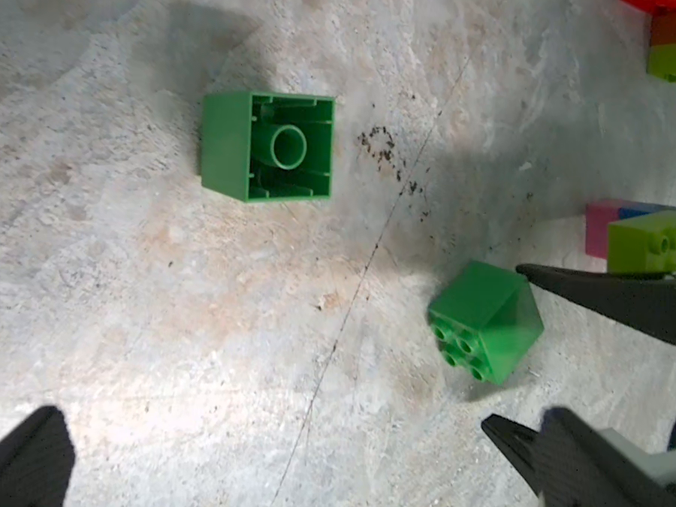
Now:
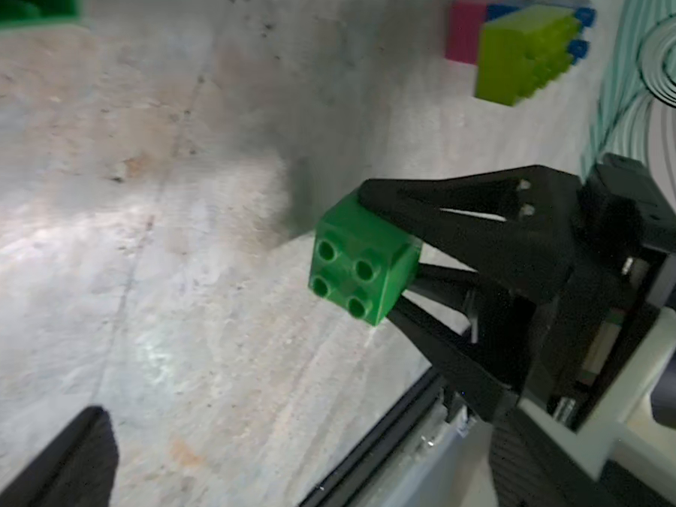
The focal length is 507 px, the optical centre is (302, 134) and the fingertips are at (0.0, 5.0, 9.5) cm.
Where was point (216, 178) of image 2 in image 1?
[382, 322]
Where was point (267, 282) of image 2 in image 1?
[417, 430]
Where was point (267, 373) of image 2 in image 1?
out of view
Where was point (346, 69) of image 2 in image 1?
[487, 251]
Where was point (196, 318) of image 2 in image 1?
[359, 441]
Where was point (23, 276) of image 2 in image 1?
[257, 360]
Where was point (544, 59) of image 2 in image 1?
[674, 256]
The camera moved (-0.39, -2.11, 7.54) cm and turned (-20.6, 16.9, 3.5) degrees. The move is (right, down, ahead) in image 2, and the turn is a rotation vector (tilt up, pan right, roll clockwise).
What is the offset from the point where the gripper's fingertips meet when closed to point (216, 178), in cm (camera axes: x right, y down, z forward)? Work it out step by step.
Match in image 1: (382, 322)
Lens distortion: small, but non-square pixels can throw off triangulation
Depth: about 17.6 cm
Right of the camera = (x - centre x) * depth / focal length = (216 - 302) * 17.6 / 507 = -3.0 cm
Down from the camera = (y - centre y) * depth / focal length = (178 - 134) * 17.6 / 507 = 1.5 cm
From the fingertips = (right, down, depth) - fingertips = (-3.0, 1.5, 17.6) - (0.0, 5.0, 9.5) = (-3.0, -3.5, 8.1) cm
Between the fingers? no
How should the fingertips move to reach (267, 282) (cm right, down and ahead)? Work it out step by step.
Match in image 1: (417, 430)
Lens distortion: small, but non-square pixels can throw off triangulation
Depth: about 21.3 cm
Right of the camera: about -1.5 cm
Down from the camera: about 5.8 cm
From the fingertips = (right, down, depth) - fingertips = (-1.5, 5.8, 21.3) - (0.0, 5.0, 9.5) = (-1.5, 0.8, 11.8) cm
Between the fingers? no
